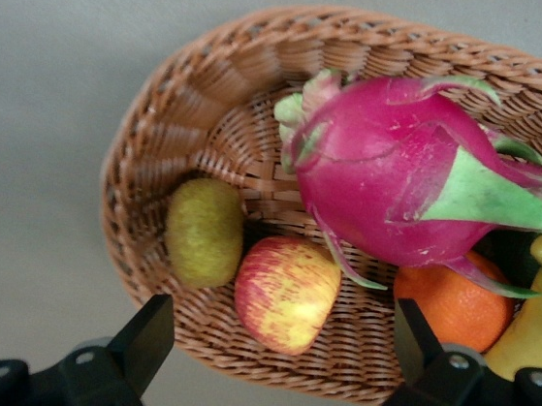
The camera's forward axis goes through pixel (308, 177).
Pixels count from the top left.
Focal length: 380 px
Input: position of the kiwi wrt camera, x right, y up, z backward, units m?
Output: -0.058, -0.031, -0.211
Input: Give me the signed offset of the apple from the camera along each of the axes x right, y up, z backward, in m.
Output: -0.013, -0.066, -0.217
